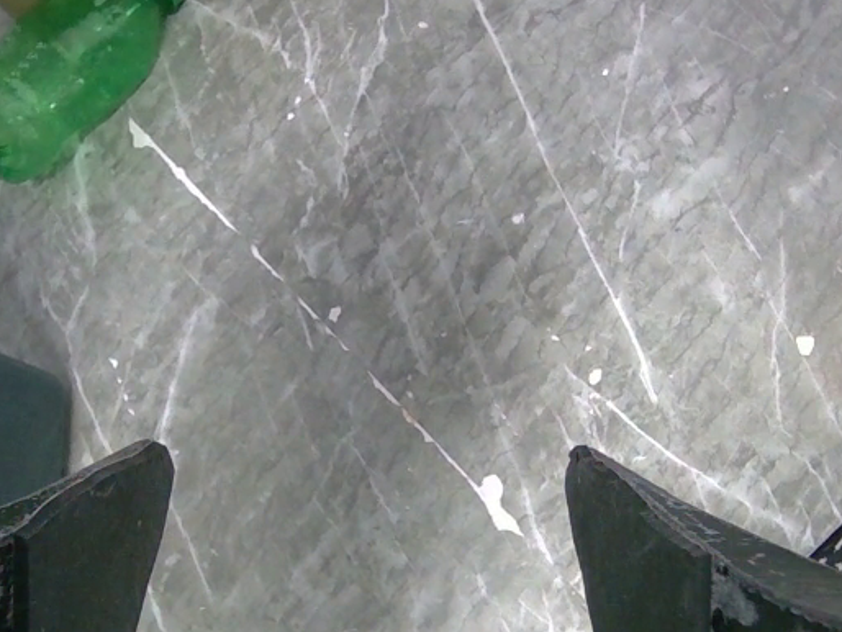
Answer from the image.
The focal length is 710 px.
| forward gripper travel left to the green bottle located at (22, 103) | 0.26 meters |
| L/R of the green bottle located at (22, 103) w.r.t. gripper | left |
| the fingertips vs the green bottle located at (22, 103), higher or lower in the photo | lower |
